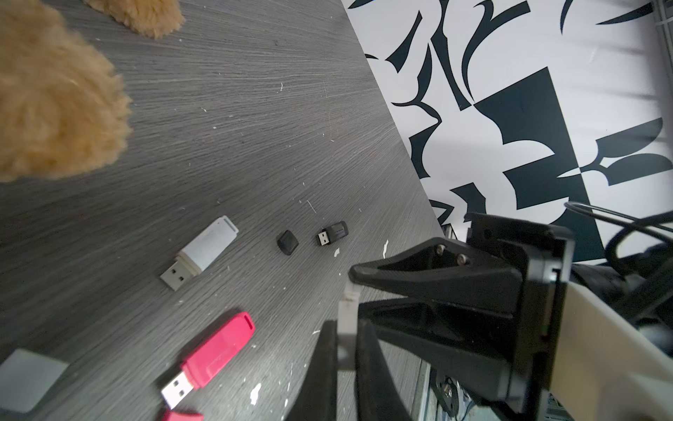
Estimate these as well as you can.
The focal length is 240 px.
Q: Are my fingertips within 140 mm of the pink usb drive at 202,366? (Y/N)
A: Y
